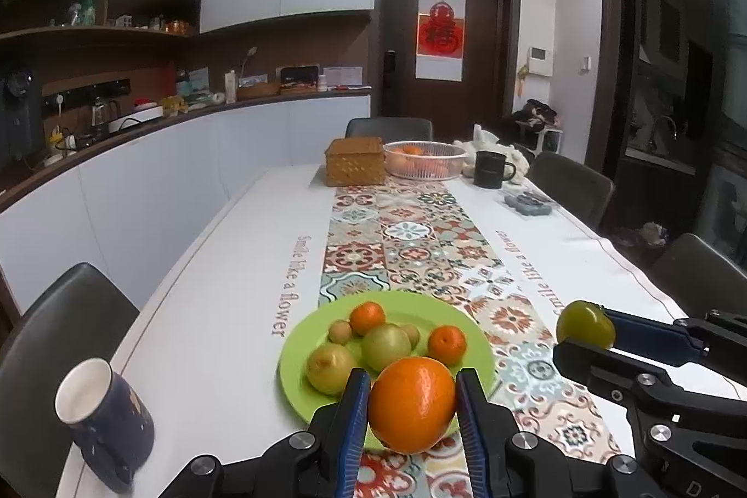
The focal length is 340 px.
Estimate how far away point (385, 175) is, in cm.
96.1
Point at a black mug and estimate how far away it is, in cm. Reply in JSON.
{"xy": [491, 165], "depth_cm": 86.9}
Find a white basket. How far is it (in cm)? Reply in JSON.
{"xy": [442, 160], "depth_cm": 90.7}
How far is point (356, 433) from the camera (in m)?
0.09
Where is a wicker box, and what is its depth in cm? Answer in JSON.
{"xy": [354, 160], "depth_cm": 83.2}
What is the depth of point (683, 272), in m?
0.48
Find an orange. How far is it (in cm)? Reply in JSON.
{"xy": [411, 405], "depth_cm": 10.4}
